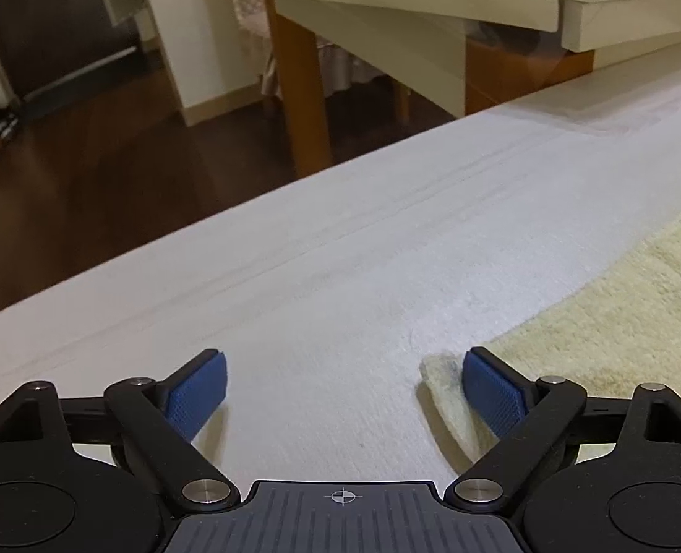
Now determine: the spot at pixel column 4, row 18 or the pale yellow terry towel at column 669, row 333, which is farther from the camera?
Farther: the spot at pixel column 4, row 18
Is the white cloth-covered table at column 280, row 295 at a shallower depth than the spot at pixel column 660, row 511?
no
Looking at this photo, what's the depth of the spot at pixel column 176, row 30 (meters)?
About 1.429 m from the camera.
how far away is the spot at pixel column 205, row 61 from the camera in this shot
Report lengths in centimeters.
Somewhere near 155.6 cm.
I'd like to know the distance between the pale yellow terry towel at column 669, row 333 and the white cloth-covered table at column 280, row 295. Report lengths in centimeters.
Roughly 16.9 cm in a straight line.
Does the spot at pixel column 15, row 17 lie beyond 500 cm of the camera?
no
